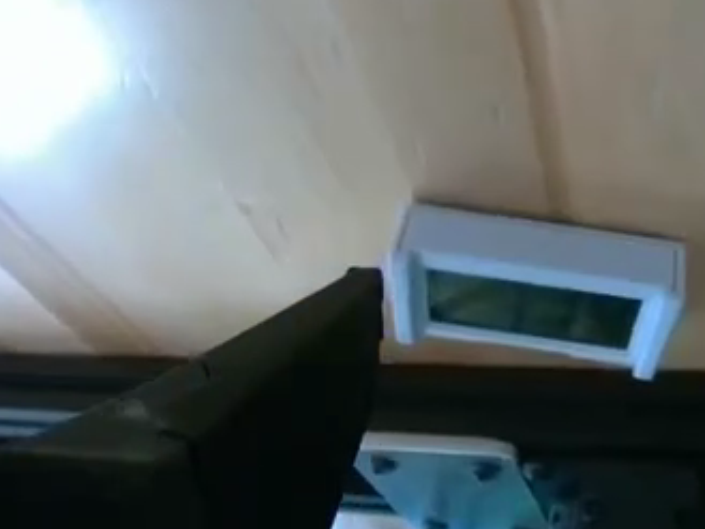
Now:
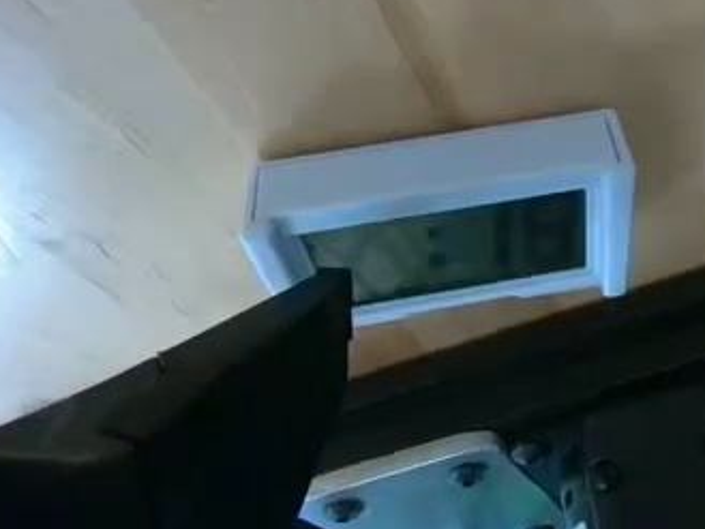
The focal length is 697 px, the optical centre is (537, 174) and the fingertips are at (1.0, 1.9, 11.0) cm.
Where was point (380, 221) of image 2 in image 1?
[488, 276]
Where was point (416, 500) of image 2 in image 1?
[438, 476]
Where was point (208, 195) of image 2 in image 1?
[365, 214]
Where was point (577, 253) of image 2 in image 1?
[622, 340]
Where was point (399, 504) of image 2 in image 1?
[423, 475]
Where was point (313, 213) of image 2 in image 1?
[443, 256]
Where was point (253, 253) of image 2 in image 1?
[392, 272]
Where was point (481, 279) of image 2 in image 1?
[544, 334]
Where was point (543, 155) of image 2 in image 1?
[620, 266]
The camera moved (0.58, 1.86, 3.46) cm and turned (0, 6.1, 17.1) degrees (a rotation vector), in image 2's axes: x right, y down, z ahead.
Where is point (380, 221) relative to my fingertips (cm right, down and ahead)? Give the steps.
Same point in image 1: (488, 276)
Lens distortion: small
With the camera's turn undone = (488, 276) rotated by (0, -6.1, -17.1) degrees = (446, 298)
Parallax in y = 298 - 221 = 77 px
Pixels from centre = 298 - 174 = 124 px
Depth = (focal length · move down - pixels from centre · move ahead) / parallax = (697 · 1.86 - 124 · 3.46) / 77 = (1296.42 - 429.04) / 77 = 867.38 / 77 = 11.3 cm
Right of the camera = (x - centre x) · depth / focal length = (380 - 537) · 11.3 / 697 = -2.5 cm
Down from the camera = (y - centre y) · depth / focal length = (221 - 174) · 11.3 / 697 = 0.8 cm
From the fingertips = (right, down, depth) - fingertips = (-2.5, 0.8, 11.3) - (1.0, 1.9, 11.0) = (-3.5, -1.1, 0.3) cm
Would the fingertips close on that exact spot? maybe
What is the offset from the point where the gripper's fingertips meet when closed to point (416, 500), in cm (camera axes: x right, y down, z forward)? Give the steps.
Same point in image 1: (438, 476)
Lens distortion: small
With the camera's turn undone = (438, 476) rotated by (0, -6.1, -17.1) degrees = (458, 507)
Parallax in x = 458 - 416 = 42 px
Pixels from centre = 458 - 537 = -79 px
Depth = (focal length · move right - pixels from centre · move ahead) / parallax = (697 · 0.58 - (-79) · 3.46) / 42 = (404.26 - (-273.34)) / 42 = 677.6 / 42 = 16.1 cm
Right of the camera = (x - centre x) · depth / focal length = (416 - 537) · 16.1 / 697 = -2.8 cm
Down from the camera = (y - centre y) · depth / focal length = (500 - 174) · 16.1 / 697 = 7.5 cm
From the fingertips = (right, down, depth) - fingertips = (-2.8, 7.5, 16.1) - (1.0, 1.9, 11.0) = (-3.8, 5.6, 5.1) cm
Would the fingertips close on that exact spot? no
